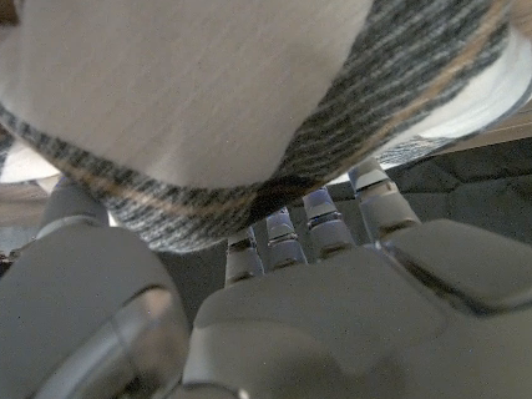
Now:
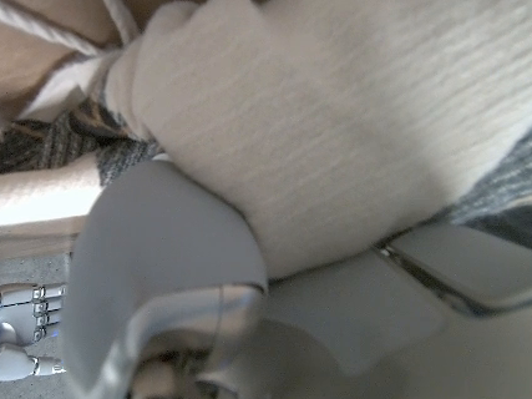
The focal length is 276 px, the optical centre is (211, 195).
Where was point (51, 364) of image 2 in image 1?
hidden
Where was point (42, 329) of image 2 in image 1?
hidden
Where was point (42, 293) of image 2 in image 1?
hidden
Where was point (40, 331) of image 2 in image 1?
hidden
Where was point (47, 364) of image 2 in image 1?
hidden
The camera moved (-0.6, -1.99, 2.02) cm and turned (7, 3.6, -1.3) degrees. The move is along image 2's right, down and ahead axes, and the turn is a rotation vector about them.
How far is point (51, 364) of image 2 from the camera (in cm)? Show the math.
Match in image 1: hidden, so can't triangulate
Depth by eye ≈ 47.1 cm
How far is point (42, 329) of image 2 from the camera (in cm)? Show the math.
Match in image 1: hidden, so can't triangulate
Depth by eye ≈ 45.3 cm
